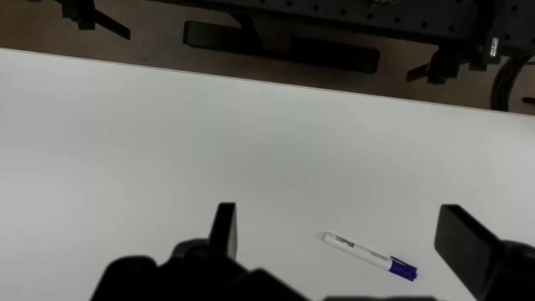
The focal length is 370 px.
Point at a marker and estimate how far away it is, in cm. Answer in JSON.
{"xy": [383, 262], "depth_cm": 49.7}
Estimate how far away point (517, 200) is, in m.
0.485
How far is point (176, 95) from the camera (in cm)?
49.0
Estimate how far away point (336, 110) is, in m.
0.479
